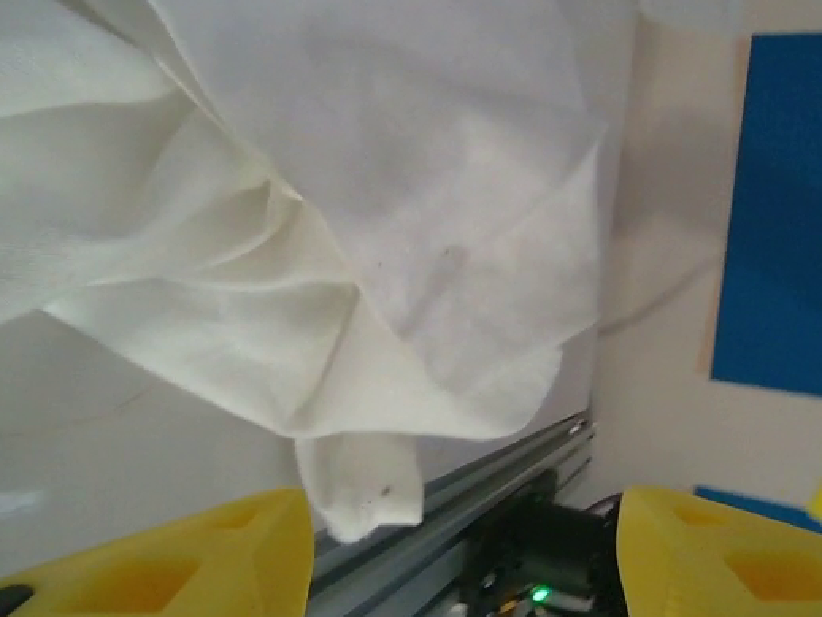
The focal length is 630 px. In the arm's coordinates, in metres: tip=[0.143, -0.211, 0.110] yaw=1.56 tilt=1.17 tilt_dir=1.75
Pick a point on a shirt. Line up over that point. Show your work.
Shirt: at (343, 302)
Spot straight below the gripper: (37, 404)
Offset right in the picture ≈ 0.069 m
Offset up in the picture ≈ 0.007 m
Picture right, in the arm's axes = (cos(yaw), sin(yaw)) = (cos(1.56), sin(1.56)) = (0.011, 1.000)
Picture up, in the arm's axes = (-sin(yaw), cos(yaw)) = (-1.000, 0.011)
Move = offset right × picture right + offset up × picture up = 0.069 × (0.011, 1.000) + 0.007 × (-1.000, 0.011) = (-0.006, 0.069) m
New position = tip + move = (0.143, -0.211) + (-0.006, 0.069) = (0.137, -0.142) m
Length of the move = √((-0.006)² + 0.069²) = 0.069 m
Lined up before moving (within 0.02 m)? 0.069 ≥ 0.02, so no
